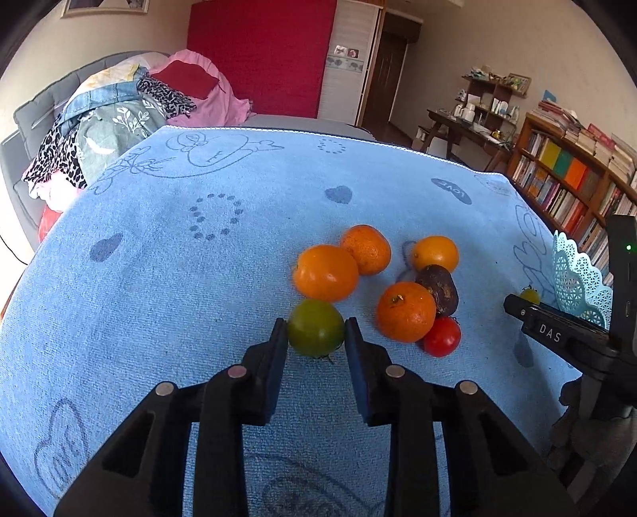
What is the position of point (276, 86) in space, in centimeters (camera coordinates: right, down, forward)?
(-46.0, -204.2, 227.0)

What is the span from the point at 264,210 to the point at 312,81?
9.570 feet

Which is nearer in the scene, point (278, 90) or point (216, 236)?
point (216, 236)

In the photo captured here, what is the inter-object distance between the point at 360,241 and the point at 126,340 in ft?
0.552

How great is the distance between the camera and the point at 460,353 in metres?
0.147

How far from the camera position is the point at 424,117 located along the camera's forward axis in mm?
3062

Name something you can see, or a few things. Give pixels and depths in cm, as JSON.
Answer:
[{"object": "green tomato", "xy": [315, 333], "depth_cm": 11.3}, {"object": "dark wrinkled fruit", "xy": [438, 288], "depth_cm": 15.5}]

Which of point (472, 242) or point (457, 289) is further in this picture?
point (472, 242)

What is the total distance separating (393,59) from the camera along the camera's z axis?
3.647m

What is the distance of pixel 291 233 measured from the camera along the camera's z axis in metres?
0.200

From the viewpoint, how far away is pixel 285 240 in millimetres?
193

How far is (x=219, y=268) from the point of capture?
0.163m

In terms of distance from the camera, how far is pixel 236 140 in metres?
0.322

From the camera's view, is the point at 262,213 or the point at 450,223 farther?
the point at 450,223

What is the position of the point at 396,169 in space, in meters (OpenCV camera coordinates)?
(0.124, -0.144, 0.345)

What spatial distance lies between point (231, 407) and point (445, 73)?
3985 millimetres

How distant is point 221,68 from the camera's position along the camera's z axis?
2035mm

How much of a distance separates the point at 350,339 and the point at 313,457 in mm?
67
